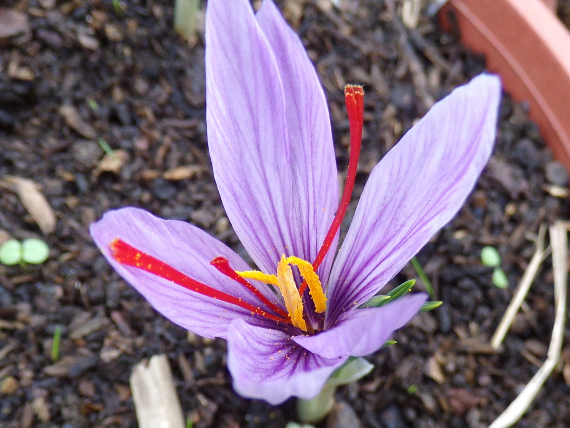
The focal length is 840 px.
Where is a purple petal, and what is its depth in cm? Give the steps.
Position in the image: (416, 190)
Endpoints: (327, 315), (496, 77)
Apparent span = sqrt((496 - 327)**2 + (315 - 77)**2) = 292 px
Actual span ~ 3.2 cm
Depth = focal length * actual span / apparent span = 840 * 3.2 / 292 = 9.2 cm
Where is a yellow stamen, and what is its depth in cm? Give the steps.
Position in the image: (291, 287)
Endpoints: (235, 271), (324, 310)
Apparent span = sqrt((324 - 235)**2 + (310 - 271)**2) = 97 px
Actual span ~ 1.1 cm
Depth = focal length * actual span / apparent span = 840 * 1.1 / 97 = 9.5 cm
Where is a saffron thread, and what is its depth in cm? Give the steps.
Position in the image: (353, 158)
Endpoints: (302, 293), (362, 88)
Apparent span = sqrt((362 - 302)**2 + (293 - 88)**2) = 214 px
Actual span ~ 2.4 cm
Depth = focal length * actual span / apparent span = 840 * 2.4 / 214 = 9.4 cm
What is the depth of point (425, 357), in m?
0.14
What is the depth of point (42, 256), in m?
0.14
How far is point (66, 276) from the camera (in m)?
0.14
